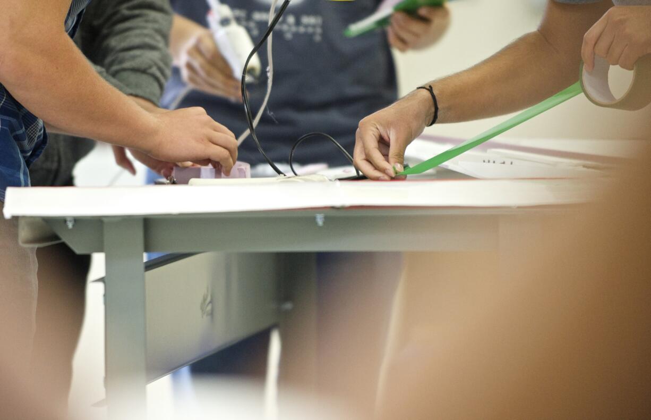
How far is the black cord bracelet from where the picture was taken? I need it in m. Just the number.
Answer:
1.61
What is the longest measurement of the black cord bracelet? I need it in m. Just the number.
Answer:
0.06
